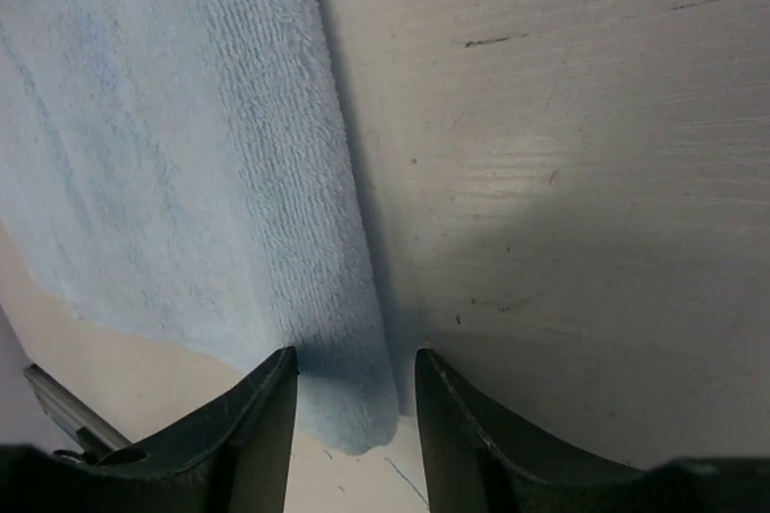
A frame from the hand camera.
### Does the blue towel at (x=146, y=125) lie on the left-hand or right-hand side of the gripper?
left

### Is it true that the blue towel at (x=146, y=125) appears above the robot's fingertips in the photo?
yes

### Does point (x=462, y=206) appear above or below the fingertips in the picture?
above

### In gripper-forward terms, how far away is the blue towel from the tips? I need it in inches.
3.4 inches

